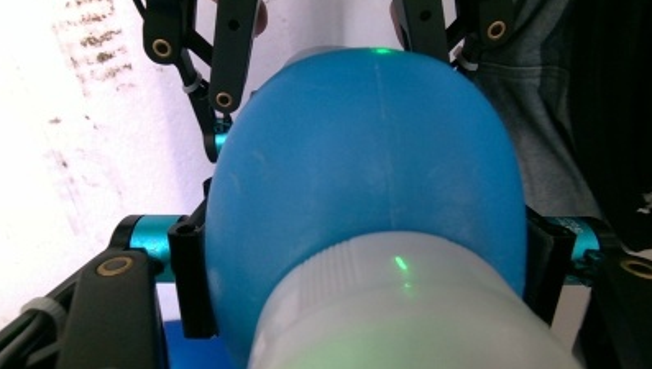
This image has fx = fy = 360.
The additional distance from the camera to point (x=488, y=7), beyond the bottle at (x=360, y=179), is 1.3 inches.
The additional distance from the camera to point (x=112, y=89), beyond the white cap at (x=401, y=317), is 7.6 inches.
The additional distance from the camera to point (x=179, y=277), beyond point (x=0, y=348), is 1.0 inches.
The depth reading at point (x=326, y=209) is 3.0 inches.
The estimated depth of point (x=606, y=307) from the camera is 3.0 inches.
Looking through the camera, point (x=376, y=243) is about 2.8 inches away.
